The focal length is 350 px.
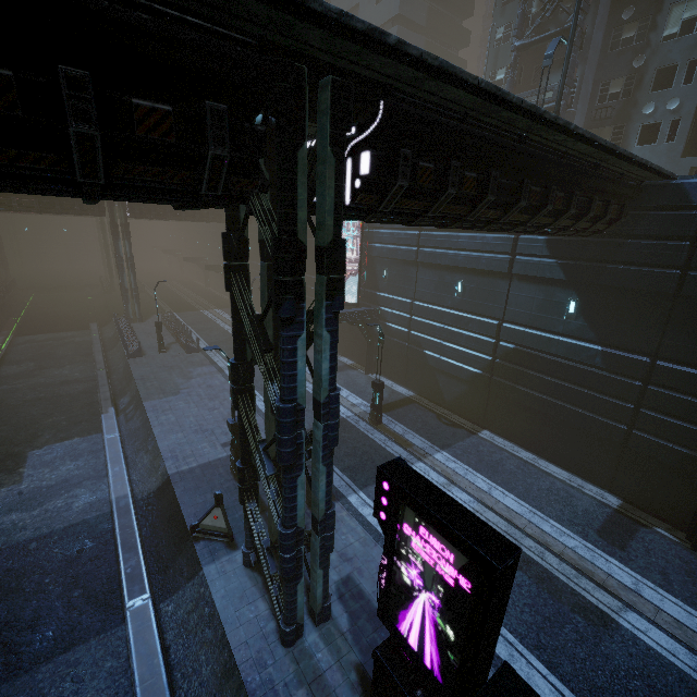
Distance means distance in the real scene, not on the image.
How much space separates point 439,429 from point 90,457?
17453 millimetres

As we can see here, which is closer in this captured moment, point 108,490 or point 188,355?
point 108,490

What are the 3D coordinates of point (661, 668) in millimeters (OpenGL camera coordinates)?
(7714, -7875, -8586)

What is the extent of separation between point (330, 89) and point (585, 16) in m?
28.9

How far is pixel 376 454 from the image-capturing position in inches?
643

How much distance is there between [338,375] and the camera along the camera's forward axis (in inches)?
990

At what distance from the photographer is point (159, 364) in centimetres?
2553

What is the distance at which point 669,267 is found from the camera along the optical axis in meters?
12.1

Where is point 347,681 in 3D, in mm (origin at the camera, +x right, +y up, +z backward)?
(-13, -7682, -8047)

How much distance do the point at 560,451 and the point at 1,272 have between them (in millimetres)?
75266

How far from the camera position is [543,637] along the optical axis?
9.12 m

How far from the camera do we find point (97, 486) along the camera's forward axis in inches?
593

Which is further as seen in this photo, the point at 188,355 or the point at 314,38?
the point at 188,355

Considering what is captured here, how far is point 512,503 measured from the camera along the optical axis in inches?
540

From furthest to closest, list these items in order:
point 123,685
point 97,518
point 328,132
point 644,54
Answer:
point 644,54 → point 97,518 → point 123,685 → point 328,132

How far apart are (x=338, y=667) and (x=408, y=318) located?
56.8 feet

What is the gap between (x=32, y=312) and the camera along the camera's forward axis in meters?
42.1

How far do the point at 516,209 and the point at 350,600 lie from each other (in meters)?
11.3

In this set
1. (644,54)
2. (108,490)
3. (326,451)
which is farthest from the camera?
(644,54)

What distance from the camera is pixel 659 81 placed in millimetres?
21656

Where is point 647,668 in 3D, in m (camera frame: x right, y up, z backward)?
(7.36, -7.87, -8.58)

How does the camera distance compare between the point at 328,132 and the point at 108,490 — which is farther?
the point at 108,490

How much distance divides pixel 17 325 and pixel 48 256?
50686 mm
